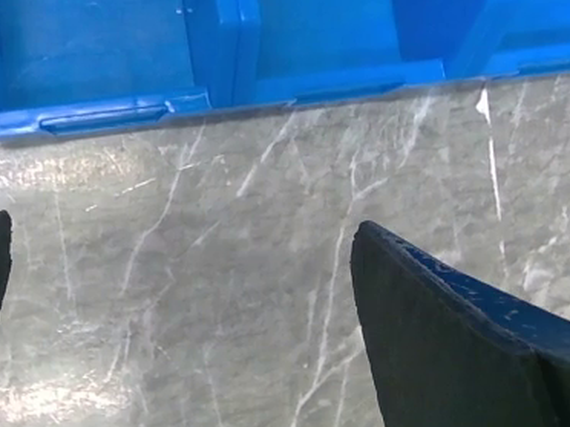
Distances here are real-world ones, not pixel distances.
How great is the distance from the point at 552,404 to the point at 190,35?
358 millimetres

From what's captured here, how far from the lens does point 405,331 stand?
11.3cm

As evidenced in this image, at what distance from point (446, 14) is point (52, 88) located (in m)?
0.26

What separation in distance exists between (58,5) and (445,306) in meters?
0.37

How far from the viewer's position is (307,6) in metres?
0.42

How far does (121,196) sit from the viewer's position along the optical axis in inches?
15.58

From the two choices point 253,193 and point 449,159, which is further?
point 449,159

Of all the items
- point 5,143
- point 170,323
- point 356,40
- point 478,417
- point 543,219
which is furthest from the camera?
point 543,219

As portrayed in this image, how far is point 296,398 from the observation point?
43.1 cm

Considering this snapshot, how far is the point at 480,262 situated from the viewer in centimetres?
46.3

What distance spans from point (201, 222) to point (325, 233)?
88 millimetres

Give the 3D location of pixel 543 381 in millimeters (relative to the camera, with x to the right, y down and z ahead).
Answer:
(28, 18, 71)

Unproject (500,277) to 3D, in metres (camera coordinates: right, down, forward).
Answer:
(0.155, 0.046, 0.468)

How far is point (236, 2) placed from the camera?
30.0 centimetres

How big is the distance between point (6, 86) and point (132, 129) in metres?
0.09

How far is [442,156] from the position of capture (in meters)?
0.45

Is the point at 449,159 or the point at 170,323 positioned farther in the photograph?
the point at 449,159

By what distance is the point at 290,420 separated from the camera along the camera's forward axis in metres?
0.43

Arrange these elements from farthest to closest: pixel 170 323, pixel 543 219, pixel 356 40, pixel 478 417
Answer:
pixel 543 219
pixel 356 40
pixel 170 323
pixel 478 417

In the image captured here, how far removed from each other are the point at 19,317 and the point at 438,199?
0.998 ft

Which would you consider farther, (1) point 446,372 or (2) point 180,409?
(2) point 180,409

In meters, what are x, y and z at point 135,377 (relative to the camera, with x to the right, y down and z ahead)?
(-0.100, 0.109, 0.402)

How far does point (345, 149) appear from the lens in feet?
1.43
